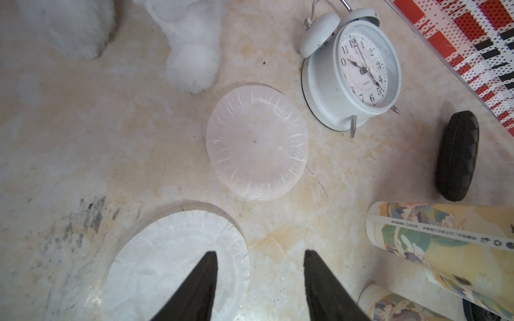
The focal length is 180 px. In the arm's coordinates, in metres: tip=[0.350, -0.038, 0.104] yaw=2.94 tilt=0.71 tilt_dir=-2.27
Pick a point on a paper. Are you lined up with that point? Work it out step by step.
Paper: at (177, 263)
Going straight down, the gripper lands at: (226, 226)
Gap right in the image ~ -0.042 m
Gap up in the image ~ -0.029 m
Image right, in the arm's axes = (cos(yaw), sin(yaw)) = (cos(2.94), sin(2.94)) = (-0.980, 0.200)
Image up, in the arm's axes = (-sin(yaw), cos(yaw)) = (-0.200, -0.980)
Move = gap right * image right + gap up * image up = -0.042 * (-0.980, 0.200) + (-0.029) * (-0.200, -0.980) = (0.047, 0.020) m
New position = tip + move = (0.350, -0.038) + (0.047, 0.020) = (0.397, -0.018) m
Length of the move = sqrt(0.047**2 + 0.020**2) = 0.051 m
Lined up (within 0.02 m)? 0.051 >= 0.02, so no
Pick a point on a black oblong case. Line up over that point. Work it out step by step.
Black oblong case: at (458, 156)
Going straight down, the gripper lands at: (226, 226)
Gap right in the image ~ 0.375 m
Gap up in the image ~ 0.079 m
Image right, in the arm's axes = (cos(yaw), sin(yaw)) = (cos(2.94), sin(2.94)) = (-0.980, 0.200)
Image up, in the arm's axes = (-sin(yaw), cos(yaw)) = (-0.200, -0.980)
Move = gap right * image right + gap up * image up = 0.375 * (-0.980, 0.200) + 0.079 * (-0.200, -0.980) = (-0.383, -0.002) m
New position = tip + move = (0.350, -0.038) + (-0.383, -0.002) = (-0.033, -0.040) m
Length of the move = sqrt((-0.383)**2 + (-0.002)**2) = 0.383 m
Lined up before the move (within 0.02 m)? 0.383 >= 0.02, so no
